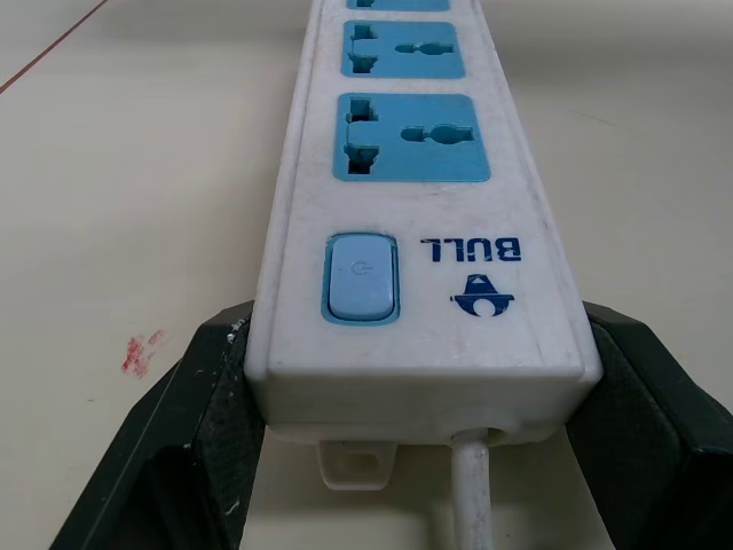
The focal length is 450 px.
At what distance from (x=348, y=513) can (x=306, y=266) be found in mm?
51

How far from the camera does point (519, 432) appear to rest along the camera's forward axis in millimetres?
81

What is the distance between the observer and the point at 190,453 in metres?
0.058

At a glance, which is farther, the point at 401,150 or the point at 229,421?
the point at 401,150

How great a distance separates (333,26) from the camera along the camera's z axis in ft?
0.452

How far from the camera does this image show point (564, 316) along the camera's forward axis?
7.4 centimetres

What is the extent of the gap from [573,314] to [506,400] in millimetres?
18

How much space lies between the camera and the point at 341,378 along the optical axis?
6.9 cm

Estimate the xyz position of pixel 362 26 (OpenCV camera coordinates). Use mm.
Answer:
(-1, -77, 137)

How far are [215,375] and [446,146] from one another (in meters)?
0.069

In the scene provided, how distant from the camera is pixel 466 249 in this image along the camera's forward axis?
0.082 metres

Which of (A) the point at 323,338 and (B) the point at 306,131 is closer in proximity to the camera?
(A) the point at 323,338

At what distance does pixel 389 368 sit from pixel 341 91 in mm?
78

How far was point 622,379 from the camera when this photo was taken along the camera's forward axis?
6.7cm

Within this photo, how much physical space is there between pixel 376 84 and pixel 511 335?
0.078m

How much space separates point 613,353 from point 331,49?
0.358ft

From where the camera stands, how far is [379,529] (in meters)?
0.088

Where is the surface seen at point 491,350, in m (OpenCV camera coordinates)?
(0.019, 0.011, 0.070)

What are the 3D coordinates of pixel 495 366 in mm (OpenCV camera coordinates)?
(20, 14, 69)

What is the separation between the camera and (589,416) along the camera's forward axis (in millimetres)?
75

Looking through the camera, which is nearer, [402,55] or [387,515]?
[387,515]
